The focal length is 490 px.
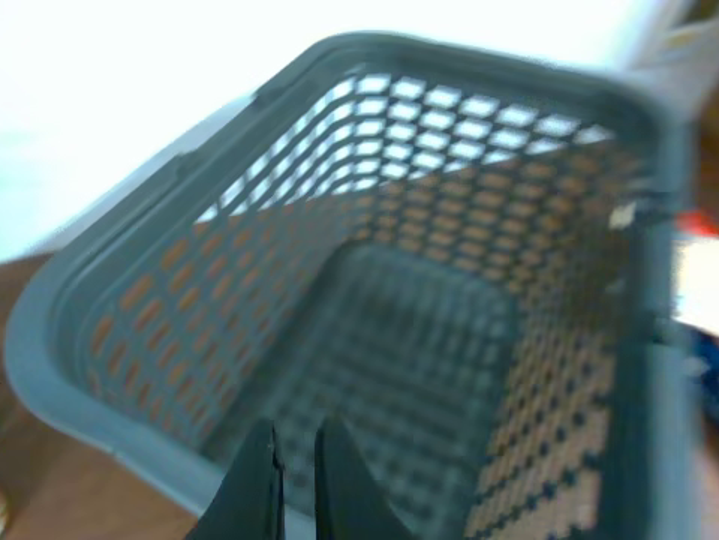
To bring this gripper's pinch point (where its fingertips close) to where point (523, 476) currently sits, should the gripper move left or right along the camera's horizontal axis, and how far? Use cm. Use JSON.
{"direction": "right", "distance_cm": 11.5}

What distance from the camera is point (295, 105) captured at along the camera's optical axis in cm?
38.4

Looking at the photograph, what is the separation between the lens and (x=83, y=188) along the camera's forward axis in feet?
1.891

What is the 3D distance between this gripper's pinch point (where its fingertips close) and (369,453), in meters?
0.371

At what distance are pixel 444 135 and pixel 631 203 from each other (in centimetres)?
19.3

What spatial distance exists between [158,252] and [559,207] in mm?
352

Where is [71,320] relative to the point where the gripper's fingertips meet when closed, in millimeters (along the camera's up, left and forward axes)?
(9, 135, 136)

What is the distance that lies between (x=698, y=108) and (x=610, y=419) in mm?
910

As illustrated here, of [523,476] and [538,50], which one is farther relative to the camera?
[538,50]

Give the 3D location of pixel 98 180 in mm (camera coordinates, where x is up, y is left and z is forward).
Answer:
(111, 325, 578)

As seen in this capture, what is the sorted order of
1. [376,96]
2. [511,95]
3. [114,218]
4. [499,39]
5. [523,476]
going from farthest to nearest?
[499,39] → [376,96] → [511,95] → [523,476] → [114,218]

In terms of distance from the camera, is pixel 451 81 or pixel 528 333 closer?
pixel 451 81

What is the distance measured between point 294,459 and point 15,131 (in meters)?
0.457

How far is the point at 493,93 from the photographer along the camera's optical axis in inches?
17.01

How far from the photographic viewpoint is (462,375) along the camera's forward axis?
1.648ft

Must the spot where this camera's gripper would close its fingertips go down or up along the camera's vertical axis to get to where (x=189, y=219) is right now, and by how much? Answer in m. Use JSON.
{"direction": "up", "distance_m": 0.067}

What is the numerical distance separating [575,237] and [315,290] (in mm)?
271

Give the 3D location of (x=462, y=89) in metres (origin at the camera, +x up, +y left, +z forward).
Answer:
(0.161, -0.091, 0.441)

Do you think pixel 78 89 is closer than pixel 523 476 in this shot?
No

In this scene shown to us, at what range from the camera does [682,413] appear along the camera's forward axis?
212mm

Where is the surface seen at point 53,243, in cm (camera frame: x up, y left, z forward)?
(3.5, 40.9, 61.5)

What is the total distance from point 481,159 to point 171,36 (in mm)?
347

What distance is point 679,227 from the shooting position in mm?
296

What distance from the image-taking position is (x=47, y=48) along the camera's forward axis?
1.505 feet

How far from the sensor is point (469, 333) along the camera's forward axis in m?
0.538

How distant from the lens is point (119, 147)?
1.832 feet

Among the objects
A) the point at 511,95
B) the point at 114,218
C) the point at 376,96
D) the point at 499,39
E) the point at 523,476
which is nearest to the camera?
the point at 114,218
